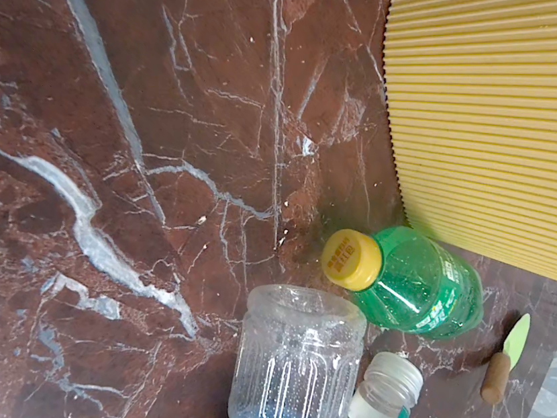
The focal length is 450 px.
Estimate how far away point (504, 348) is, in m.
0.572
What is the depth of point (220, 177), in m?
0.222
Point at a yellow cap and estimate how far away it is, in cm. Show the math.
Location: (351, 251)
Edges: (324, 250), (380, 269)
Size in pixels = √((380 − 324)² + (269 − 250)²) = 59 px
Physical size ≈ 3.2 cm
Depth = focal length × physical size / size in pixels = 450 × 3.2 / 59 = 24.4 cm
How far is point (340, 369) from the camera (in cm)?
22.1
